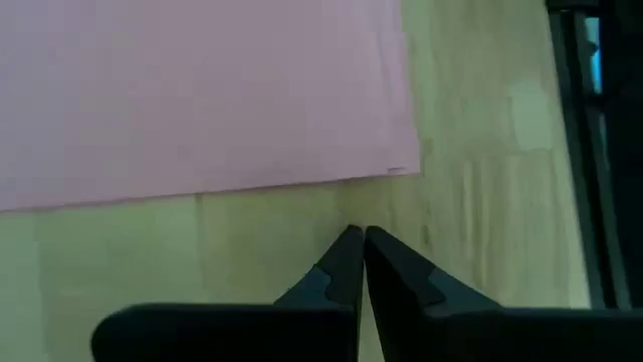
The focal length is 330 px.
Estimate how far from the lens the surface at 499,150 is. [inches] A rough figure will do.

Maybe 5 in.

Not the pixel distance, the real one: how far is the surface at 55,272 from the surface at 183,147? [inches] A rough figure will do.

About 2 in apart.

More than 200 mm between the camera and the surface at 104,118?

no

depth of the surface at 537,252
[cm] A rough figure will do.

Its depth is about 12 cm.

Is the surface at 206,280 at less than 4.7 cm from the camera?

no

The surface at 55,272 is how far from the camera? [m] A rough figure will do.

It's roughly 0.09 m from the lens.

